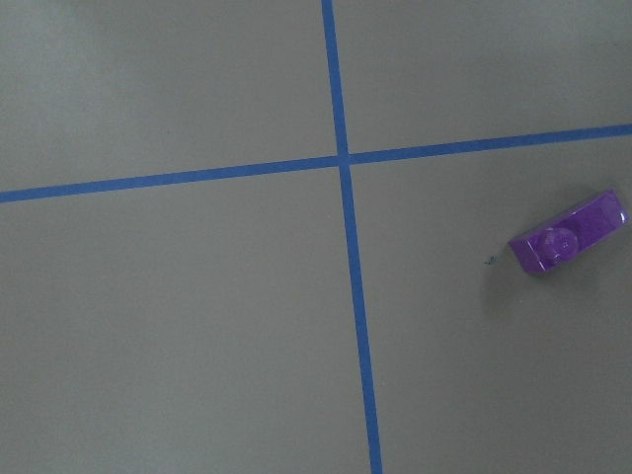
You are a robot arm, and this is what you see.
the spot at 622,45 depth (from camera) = 41.7 cm
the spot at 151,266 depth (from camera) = 42.0 cm
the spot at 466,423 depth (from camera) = 40.3 cm
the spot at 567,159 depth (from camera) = 41.4 cm
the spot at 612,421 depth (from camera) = 39.9 cm
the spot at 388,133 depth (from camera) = 42.0 cm
